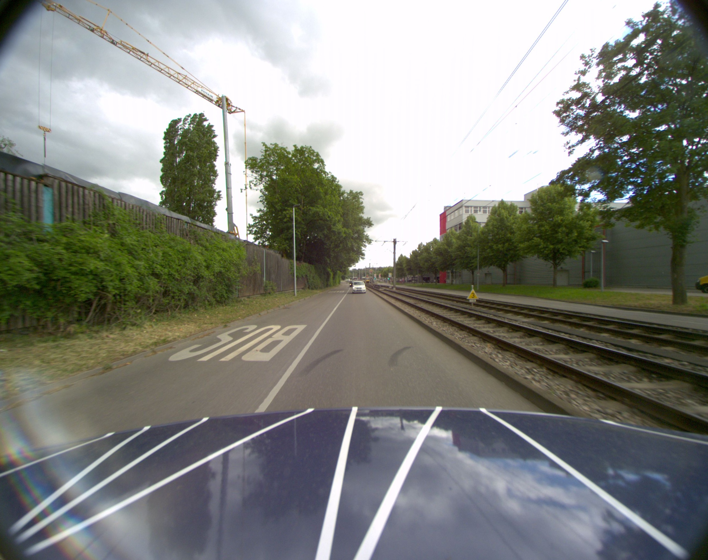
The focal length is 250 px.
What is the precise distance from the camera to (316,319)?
11049mm

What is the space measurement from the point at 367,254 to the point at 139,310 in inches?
1487

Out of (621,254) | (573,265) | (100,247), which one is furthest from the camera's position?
(573,265)

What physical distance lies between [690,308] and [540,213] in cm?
1922

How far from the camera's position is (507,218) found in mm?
36253

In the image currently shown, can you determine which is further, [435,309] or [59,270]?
[435,309]

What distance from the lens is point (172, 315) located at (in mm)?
8173

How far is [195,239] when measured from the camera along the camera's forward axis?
9489 millimetres

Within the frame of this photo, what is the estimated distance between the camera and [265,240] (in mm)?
40311

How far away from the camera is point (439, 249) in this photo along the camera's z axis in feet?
186

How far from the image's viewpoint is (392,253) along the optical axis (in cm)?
3673

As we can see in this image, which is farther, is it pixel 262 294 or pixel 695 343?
pixel 262 294

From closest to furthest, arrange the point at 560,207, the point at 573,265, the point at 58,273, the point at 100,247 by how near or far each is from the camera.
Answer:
the point at 58,273, the point at 100,247, the point at 560,207, the point at 573,265

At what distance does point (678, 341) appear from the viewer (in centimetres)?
626

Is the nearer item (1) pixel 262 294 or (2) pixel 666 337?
(2) pixel 666 337

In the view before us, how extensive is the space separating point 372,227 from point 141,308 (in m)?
37.8

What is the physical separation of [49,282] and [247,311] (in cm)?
736

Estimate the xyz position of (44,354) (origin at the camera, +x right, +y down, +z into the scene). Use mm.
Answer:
(-5735, 1327, 4589)

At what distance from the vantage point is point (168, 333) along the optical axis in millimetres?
6926

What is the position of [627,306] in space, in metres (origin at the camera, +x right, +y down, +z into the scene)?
(16.09, 1.40, 14.71)

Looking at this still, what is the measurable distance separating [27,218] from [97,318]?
7.48 feet

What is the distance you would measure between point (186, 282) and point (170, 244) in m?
1.43

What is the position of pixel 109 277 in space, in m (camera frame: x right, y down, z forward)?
(-5.27, -0.12, 5.33)
